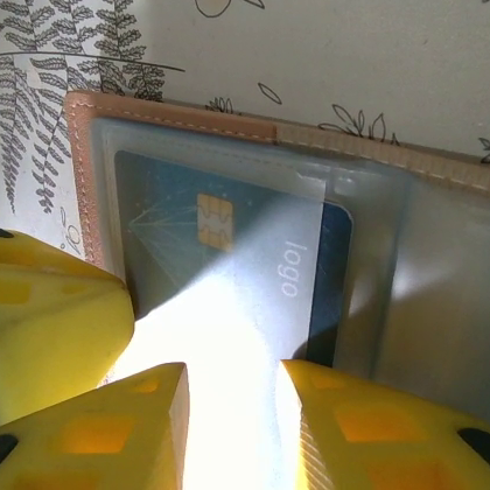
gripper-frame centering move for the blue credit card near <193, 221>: 0.9 centimeters left, then 2.9 centimeters up
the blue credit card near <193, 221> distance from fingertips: 3.4 centimeters
